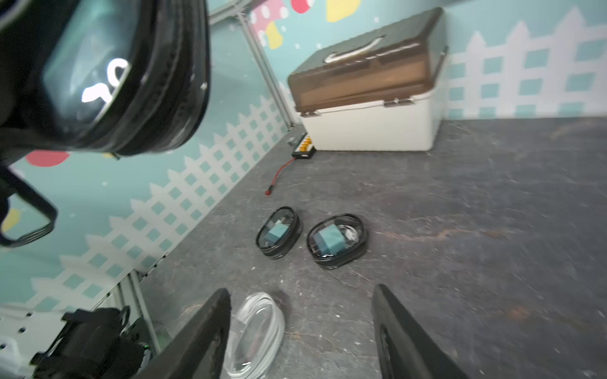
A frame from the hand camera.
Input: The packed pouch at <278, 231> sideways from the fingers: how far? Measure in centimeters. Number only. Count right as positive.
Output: -4.4
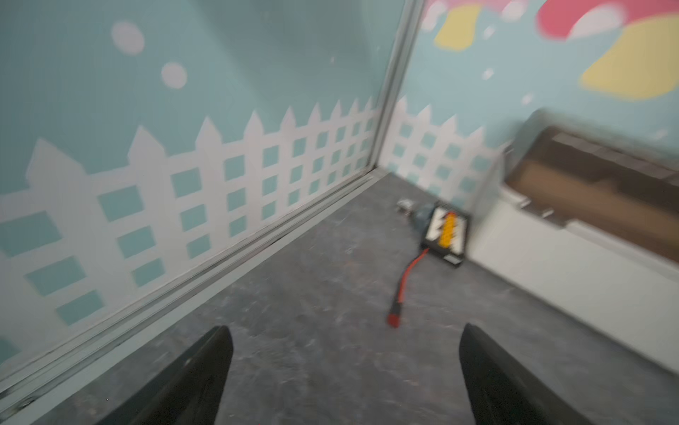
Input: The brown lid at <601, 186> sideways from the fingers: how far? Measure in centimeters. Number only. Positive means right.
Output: 31.1
